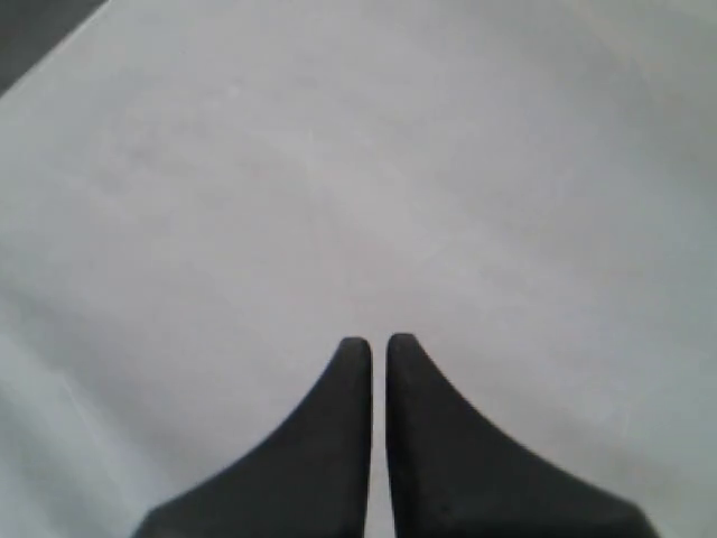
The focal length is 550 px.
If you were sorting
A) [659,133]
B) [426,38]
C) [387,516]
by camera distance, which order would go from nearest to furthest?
[387,516] < [659,133] < [426,38]

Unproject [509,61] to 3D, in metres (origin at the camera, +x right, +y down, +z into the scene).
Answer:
(0.175, -0.213, 0.639)

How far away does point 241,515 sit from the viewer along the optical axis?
0.06m

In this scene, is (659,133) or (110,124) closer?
(659,133)

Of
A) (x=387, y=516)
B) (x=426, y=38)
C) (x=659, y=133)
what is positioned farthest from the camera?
(x=426, y=38)

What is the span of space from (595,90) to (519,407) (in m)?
0.36

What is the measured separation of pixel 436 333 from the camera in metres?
0.57

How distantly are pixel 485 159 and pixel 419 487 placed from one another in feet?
1.90

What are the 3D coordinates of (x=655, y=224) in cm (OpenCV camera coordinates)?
(30.9, -2.2, 57.6)

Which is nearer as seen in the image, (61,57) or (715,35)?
(715,35)

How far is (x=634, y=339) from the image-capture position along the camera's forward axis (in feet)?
1.81

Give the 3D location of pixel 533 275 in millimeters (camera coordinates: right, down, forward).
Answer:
(183, 30, 576)

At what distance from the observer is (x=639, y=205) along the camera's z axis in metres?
0.58

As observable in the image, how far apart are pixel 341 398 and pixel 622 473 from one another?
21.48 inches

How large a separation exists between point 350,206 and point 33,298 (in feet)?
1.21

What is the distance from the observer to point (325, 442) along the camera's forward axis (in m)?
0.07

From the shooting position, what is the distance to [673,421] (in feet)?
1.75

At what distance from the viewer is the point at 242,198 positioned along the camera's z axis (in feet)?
2.06

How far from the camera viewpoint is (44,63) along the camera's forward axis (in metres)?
0.70

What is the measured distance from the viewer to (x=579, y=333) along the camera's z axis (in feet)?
1.83

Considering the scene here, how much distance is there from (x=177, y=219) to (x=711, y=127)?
0.59 m

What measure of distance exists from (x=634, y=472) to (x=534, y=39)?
1.544ft

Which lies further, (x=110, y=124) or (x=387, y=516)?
(x=110, y=124)
